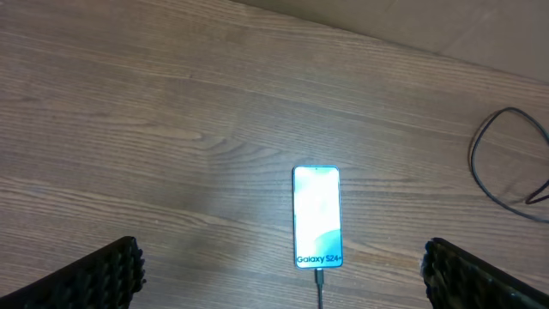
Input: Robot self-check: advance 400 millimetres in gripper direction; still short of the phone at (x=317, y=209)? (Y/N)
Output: N
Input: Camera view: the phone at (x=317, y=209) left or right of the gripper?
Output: right
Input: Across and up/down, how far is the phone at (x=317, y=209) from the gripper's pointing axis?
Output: right: 67 millimetres / down: 200 millimetres
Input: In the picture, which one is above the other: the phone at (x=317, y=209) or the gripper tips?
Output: the phone at (x=317, y=209)
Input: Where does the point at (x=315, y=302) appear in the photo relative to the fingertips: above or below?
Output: below
